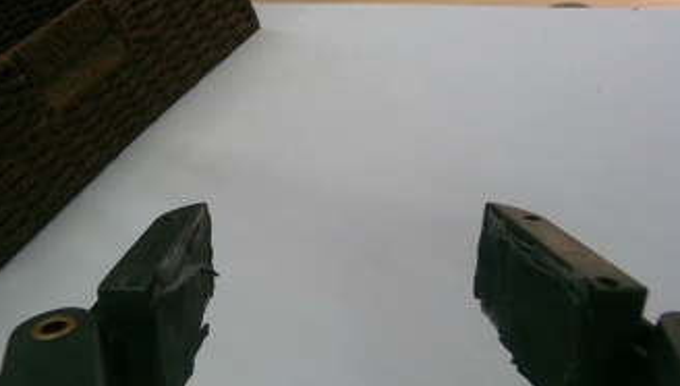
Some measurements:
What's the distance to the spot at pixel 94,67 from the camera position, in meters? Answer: 0.362m from the camera.
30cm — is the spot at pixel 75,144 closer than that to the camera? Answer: No.
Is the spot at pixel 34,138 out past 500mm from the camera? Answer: No.
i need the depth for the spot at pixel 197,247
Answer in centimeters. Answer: Roughly 9.2cm.
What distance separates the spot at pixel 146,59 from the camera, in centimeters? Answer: 39.6cm.
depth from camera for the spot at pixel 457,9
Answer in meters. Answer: I'd say 0.407m.
